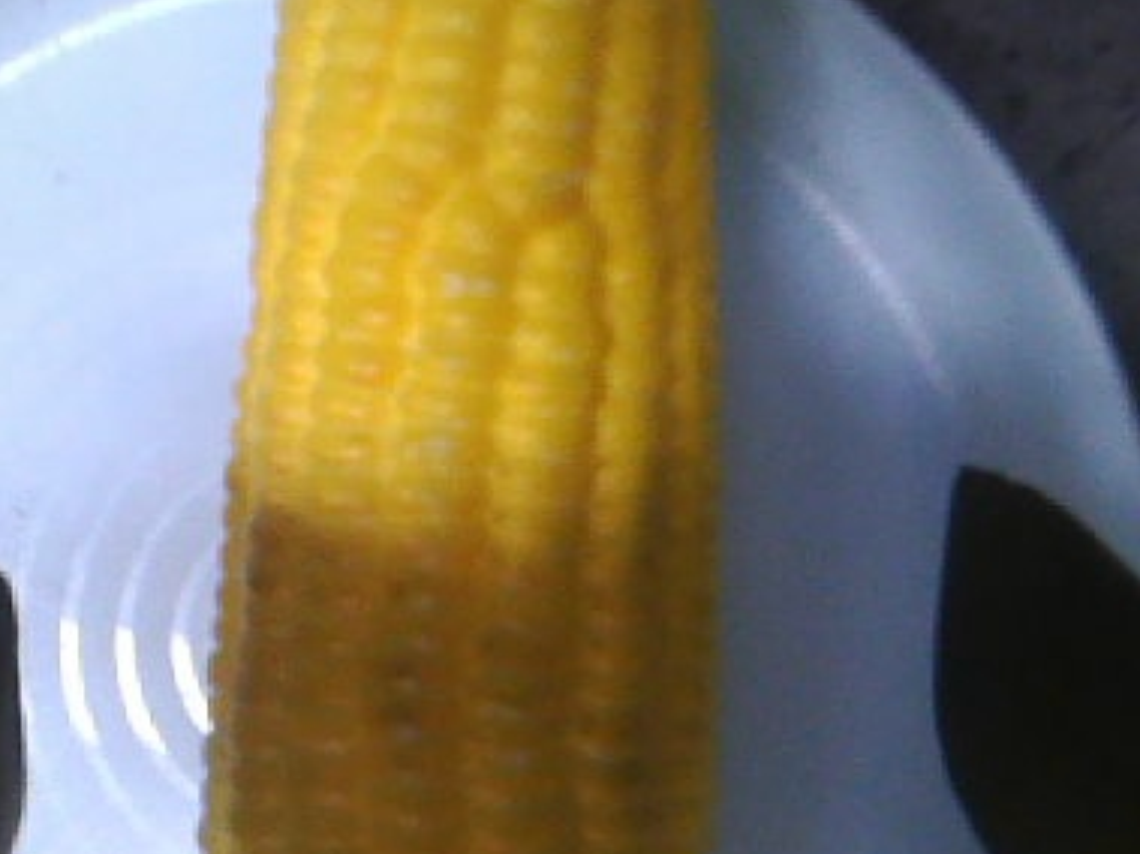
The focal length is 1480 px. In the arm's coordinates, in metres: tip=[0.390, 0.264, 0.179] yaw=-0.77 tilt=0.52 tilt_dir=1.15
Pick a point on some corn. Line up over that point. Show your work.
Corn: pixel (458, 747)
Going straight down, the gripper lands at: (503, 640)
Gap right in the picture ≈ -0.004 m
Gap up in the picture ≈ -0.008 m
Picture right, in the arm's axes = (cos(yaw), sin(yaw)) = (cos(-0.77), sin(-0.77)) = (0.718, -0.696)
Picture up, in the arm's axes = (-sin(yaw), cos(yaw)) = (0.696, 0.718)
Move = gap right × picture right + gap up × picture up = -0.004 × (0.718, -0.696) + (-0.008) × (0.696, 0.718) = (-0.008, -0.003) m
Target = tip + move = (0.390, 0.264) + (-0.008, -0.003) = (0.382, 0.261) m
Distance to move = √((-0.008)² + (-0.003)²) = 0.009 m
Lined up before the move (within 0.02 m)? 0.009 < 0.02, so yes
